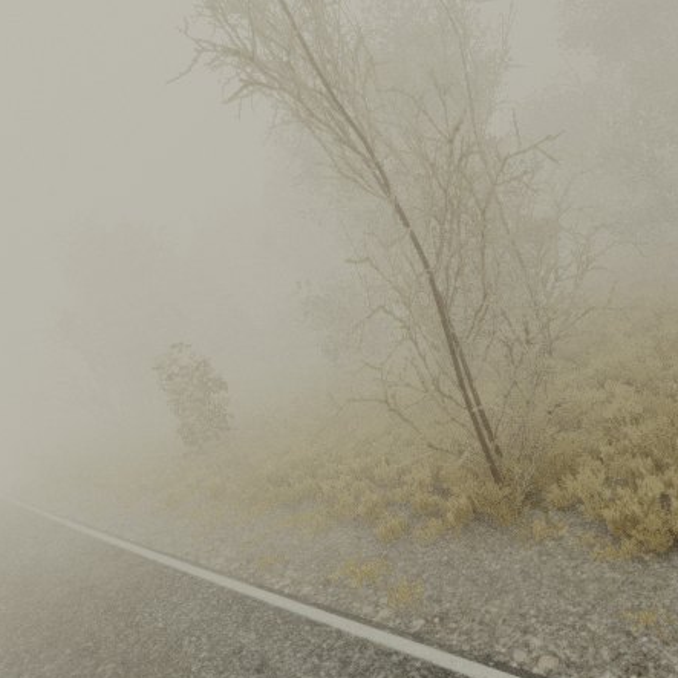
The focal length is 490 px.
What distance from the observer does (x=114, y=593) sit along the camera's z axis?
8.51m

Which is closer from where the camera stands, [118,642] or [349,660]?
[349,660]

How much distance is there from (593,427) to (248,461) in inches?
330

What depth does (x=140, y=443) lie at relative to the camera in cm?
2288

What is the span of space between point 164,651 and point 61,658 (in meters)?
1.79

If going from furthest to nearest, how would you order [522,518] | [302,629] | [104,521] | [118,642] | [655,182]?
[655,182], [104,521], [118,642], [522,518], [302,629]

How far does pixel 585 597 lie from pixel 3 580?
11683 millimetres

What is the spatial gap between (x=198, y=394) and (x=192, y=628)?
30.7ft

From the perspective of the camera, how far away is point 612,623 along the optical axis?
14.7ft

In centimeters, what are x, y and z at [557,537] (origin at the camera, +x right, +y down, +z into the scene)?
(271, 245, 596)

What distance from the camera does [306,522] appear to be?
8.83 metres

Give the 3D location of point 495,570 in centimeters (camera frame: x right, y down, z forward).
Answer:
(188, 276, 582)

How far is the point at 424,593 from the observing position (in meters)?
5.89

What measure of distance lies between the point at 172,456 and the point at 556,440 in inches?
531

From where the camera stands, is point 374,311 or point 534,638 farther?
point 374,311

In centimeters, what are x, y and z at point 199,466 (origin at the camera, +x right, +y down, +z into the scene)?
(-399, 366, 1444)

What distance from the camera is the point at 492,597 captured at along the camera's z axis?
17.7 ft

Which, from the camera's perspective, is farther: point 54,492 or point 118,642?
point 54,492

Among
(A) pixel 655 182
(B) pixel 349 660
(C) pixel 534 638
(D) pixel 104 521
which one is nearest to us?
(C) pixel 534 638

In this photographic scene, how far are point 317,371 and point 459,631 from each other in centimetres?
2113

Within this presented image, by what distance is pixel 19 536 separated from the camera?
1438cm

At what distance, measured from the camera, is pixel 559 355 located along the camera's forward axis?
13.1 metres

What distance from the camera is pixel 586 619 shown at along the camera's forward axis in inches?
183
